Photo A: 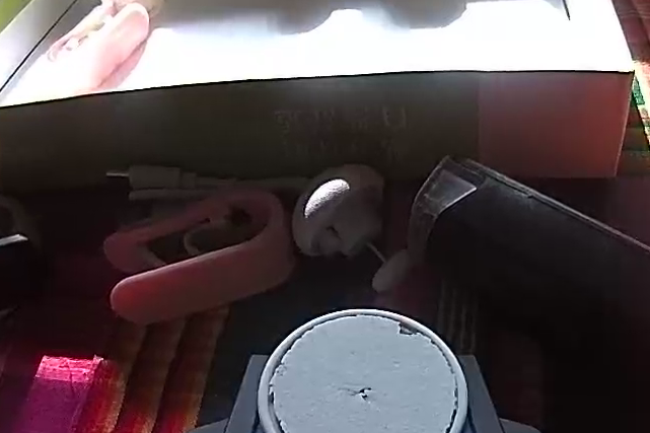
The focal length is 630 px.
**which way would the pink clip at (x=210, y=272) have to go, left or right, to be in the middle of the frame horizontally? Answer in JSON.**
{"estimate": "right"}

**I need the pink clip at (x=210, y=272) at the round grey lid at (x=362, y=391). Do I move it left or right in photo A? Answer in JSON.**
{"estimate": "right"}

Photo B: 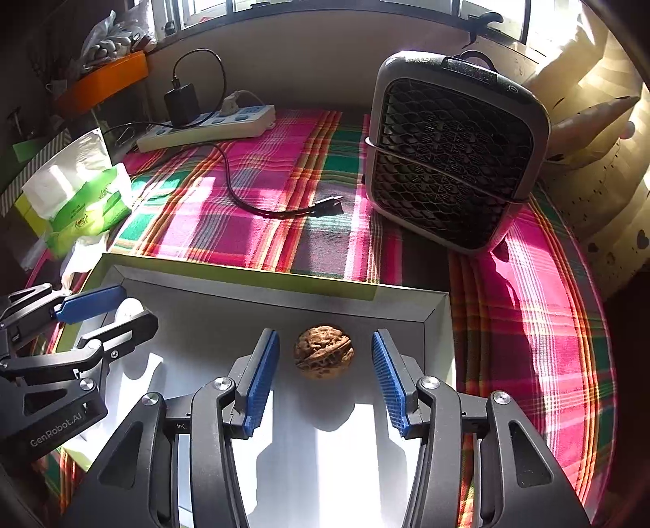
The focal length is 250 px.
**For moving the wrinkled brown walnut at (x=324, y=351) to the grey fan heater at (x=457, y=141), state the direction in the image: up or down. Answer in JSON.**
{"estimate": "up"}

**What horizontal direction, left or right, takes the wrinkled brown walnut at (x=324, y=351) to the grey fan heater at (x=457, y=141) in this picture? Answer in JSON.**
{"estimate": "right"}

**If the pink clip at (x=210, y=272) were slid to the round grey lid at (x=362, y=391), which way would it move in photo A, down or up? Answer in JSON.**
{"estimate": "down"}

